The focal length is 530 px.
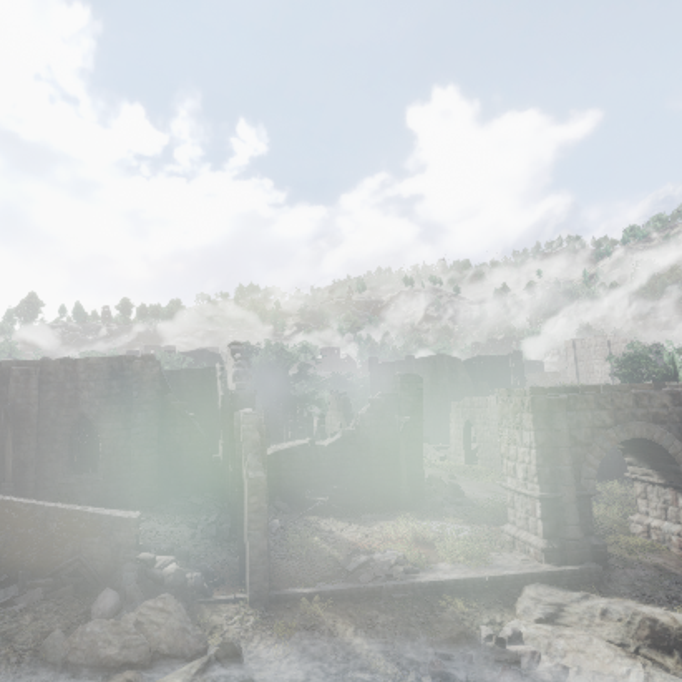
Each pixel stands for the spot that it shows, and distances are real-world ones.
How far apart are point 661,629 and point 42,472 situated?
24653 mm

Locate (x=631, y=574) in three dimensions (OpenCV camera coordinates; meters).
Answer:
(9.77, 7.99, 18.81)

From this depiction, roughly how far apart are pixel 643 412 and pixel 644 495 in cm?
417

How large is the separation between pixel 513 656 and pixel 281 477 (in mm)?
15577

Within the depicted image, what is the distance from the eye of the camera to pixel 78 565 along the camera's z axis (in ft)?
51.5

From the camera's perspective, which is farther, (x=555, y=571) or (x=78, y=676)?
(x=555, y=571)

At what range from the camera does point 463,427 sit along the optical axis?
156ft

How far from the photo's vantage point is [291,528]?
2148 cm

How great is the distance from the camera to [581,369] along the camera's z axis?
62.1m

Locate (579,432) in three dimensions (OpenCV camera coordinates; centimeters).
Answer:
(854, 335, 1986)

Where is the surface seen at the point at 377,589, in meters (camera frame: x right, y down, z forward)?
(1.07, 7.80, 16.71)

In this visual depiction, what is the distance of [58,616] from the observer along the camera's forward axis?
563 inches

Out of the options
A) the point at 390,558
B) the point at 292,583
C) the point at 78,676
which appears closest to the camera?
the point at 78,676

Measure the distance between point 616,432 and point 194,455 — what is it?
61.3 feet

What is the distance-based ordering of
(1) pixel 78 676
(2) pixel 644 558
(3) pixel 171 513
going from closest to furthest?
(1) pixel 78 676 < (2) pixel 644 558 < (3) pixel 171 513

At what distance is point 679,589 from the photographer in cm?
1772

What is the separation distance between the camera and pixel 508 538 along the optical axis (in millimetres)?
21173

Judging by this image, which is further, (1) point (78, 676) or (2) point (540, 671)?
(2) point (540, 671)

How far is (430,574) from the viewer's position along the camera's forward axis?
17.9 metres

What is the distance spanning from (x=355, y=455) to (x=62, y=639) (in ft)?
58.2

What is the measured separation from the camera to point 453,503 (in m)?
28.1

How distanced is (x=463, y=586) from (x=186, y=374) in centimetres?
2448
